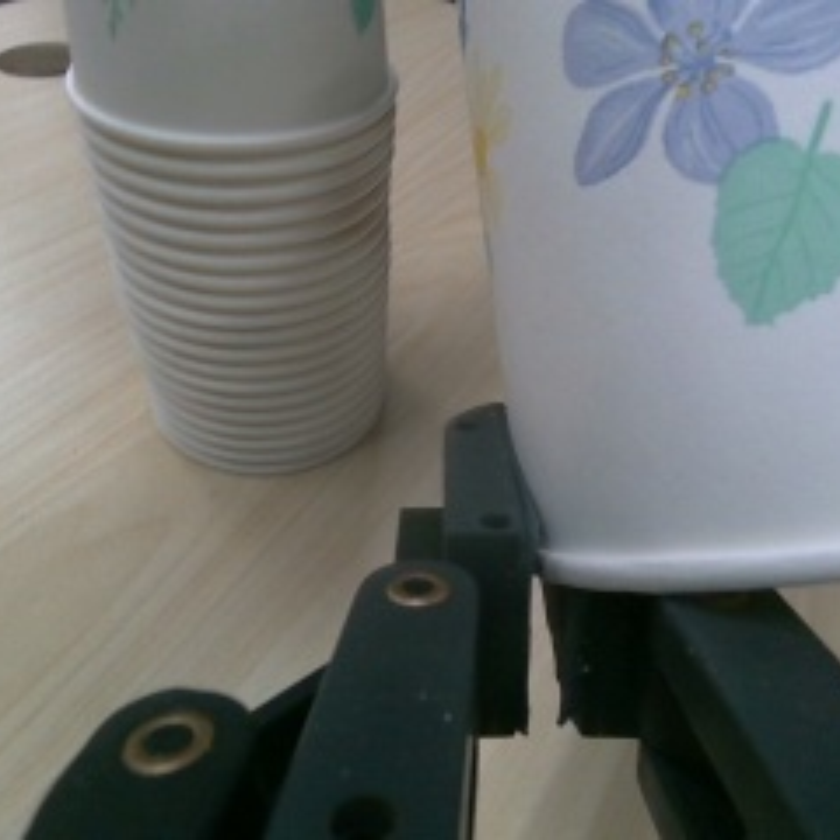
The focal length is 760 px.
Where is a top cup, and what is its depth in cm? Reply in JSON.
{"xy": [190, 64], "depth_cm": 13.8}
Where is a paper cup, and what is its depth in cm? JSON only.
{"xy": [831, 390], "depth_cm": 6.8}
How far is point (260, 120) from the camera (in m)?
0.15
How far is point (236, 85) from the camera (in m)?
0.14
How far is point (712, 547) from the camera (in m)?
0.07
